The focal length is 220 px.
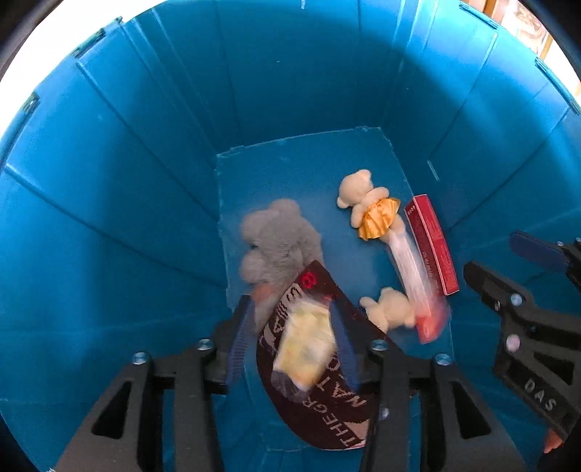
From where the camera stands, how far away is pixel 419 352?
0.25m

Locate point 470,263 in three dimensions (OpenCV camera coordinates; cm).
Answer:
(11.0, 1.1, 10.3)

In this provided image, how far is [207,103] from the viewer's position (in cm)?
26.0

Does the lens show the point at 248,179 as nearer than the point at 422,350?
No

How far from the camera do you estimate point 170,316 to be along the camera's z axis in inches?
6.46

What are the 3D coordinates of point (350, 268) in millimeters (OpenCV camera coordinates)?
(83, 31, 294)

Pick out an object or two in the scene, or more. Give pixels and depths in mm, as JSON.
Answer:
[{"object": "blurred yellow packet", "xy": [305, 349], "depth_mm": 197}]

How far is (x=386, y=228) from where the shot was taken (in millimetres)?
278

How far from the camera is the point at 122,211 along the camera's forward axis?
129mm

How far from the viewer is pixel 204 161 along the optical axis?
30.4 centimetres

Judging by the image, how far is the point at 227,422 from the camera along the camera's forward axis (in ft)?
0.59

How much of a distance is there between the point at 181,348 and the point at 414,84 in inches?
16.93

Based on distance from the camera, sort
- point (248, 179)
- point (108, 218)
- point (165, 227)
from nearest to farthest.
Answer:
1. point (108, 218)
2. point (165, 227)
3. point (248, 179)

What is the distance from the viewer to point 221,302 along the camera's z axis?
267mm

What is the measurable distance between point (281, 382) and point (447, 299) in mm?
260

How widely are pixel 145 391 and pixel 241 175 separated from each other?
1.110 ft

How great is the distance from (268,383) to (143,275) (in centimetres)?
19.1

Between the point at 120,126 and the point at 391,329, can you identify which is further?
the point at 391,329
